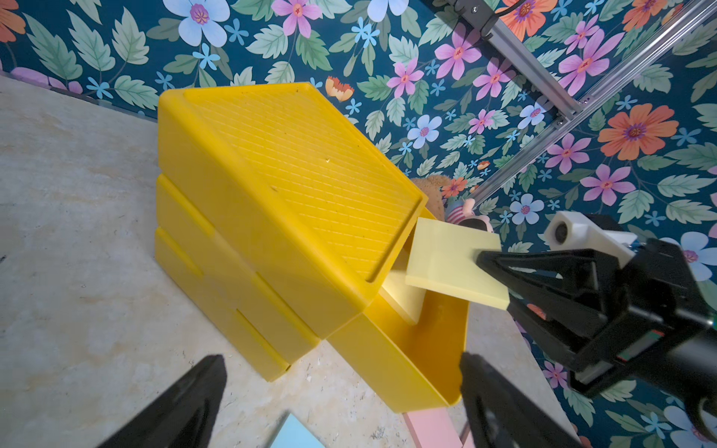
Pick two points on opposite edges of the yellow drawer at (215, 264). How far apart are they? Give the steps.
Actual size ≈ 18.7 cm
Endpoints: (157, 202), (302, 356)
Apparent size = sqrt((302 - 157)^2 + (356 - 202)^2) = 212 px
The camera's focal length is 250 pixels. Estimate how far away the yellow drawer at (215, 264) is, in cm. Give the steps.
Distance = focal length * actual size / apparent size = 250 * 18.7 / 212 = 22.1 cm
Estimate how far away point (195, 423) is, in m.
0.080
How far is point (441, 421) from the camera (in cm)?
39.7
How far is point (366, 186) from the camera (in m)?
0.248
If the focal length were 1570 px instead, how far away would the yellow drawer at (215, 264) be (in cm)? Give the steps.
Distance = focal length * actual size / apparent size = 1570 * 18.7 / 212 = 138.5 cm
